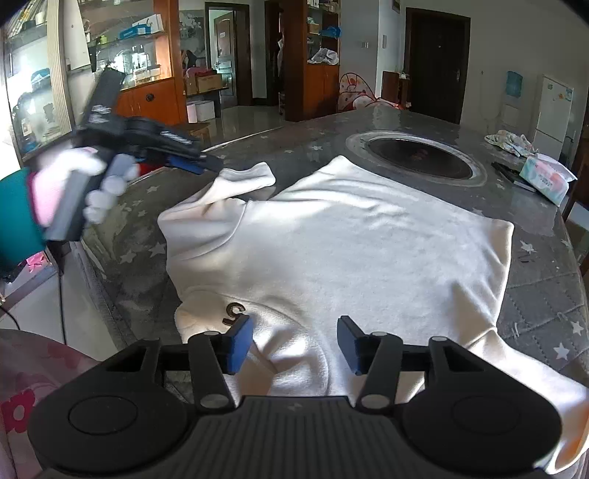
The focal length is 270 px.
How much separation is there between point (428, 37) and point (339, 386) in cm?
486.6

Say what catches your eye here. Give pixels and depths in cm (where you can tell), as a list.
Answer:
- tissue pack [545,177]
- cream-white sweatshirt [342,236]: 27.7 cm
- round dark inset [420,155]: 51.3 cm
- grey star-patterned table [545,295]

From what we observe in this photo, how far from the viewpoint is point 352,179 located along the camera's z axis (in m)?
0.376

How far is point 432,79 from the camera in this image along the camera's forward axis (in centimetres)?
327.0

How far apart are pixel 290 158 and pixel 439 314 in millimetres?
368

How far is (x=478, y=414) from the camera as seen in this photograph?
0.141 feet

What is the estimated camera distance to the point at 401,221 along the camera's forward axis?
0.979 ft

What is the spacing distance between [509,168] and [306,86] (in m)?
3.187

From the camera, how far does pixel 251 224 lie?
10.65 inches

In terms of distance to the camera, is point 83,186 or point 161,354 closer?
point 161,354

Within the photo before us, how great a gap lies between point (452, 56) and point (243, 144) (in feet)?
14.475

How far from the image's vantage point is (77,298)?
1.190 m

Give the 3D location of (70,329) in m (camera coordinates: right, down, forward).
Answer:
(-1.169, 0.390, 1.025)

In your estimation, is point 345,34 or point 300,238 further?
point 345,34

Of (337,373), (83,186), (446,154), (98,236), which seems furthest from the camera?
(446,154)

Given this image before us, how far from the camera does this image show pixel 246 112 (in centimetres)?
393.8

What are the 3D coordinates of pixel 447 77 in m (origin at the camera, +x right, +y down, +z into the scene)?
(2.382, -2.755, 3.090)

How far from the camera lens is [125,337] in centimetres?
18.5
